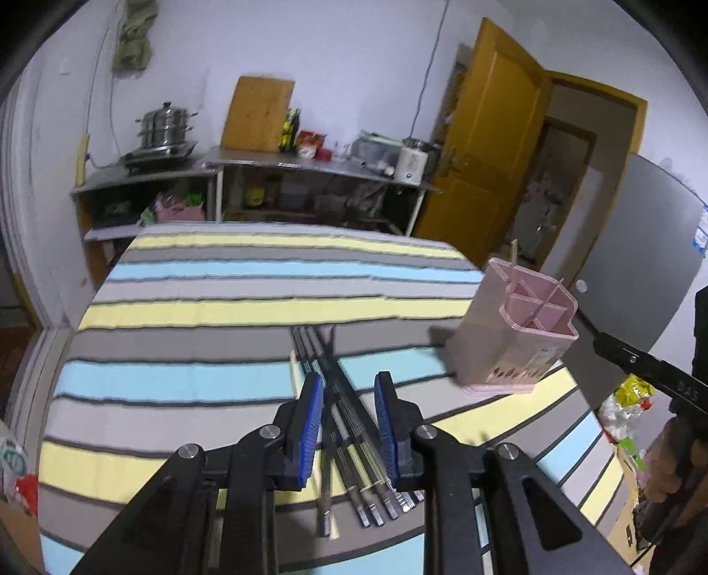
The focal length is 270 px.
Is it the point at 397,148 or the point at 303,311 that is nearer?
the point at 303,311

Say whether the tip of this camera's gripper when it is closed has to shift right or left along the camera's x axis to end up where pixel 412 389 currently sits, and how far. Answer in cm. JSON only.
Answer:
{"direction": "right", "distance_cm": 7.1}

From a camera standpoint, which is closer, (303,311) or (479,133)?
(303,311)

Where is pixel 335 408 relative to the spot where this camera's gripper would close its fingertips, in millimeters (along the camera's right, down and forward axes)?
(-15, 63, 124)

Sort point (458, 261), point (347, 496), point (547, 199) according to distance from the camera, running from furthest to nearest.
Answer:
point (547, 199) > point (458, 261) > point (347, 496)

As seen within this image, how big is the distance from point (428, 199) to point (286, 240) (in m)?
1.245

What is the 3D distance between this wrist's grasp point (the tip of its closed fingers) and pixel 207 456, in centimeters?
7.9

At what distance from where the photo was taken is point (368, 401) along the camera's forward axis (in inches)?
10.58

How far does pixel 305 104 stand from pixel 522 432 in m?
1.665

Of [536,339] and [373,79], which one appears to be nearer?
[536,339]

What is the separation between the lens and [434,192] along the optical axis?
4.303 feet

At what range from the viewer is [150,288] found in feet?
1.015

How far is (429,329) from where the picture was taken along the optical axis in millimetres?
385

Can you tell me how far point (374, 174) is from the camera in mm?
1232

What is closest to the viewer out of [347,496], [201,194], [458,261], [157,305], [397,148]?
[347,496]

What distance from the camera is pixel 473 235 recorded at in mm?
1796

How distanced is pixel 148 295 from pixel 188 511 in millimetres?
356

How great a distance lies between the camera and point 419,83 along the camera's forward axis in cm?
124.7

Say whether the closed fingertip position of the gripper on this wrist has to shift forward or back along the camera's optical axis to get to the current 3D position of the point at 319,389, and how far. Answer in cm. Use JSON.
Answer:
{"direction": "back", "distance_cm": 2.1}

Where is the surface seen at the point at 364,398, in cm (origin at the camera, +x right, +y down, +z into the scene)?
(1.4, 9.3, 27.0)

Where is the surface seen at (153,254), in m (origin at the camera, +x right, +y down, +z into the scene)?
(-0.337, -0.093, 0.369)

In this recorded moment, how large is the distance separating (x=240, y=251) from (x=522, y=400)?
502 millimetres

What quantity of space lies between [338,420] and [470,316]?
0.209m

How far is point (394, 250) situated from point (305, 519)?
52.7 cm

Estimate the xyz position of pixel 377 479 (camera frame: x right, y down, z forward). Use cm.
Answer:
(2.3, 14.9, 20.3)

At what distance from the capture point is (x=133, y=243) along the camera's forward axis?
37.7 centimetres

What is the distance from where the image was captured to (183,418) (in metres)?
0.200
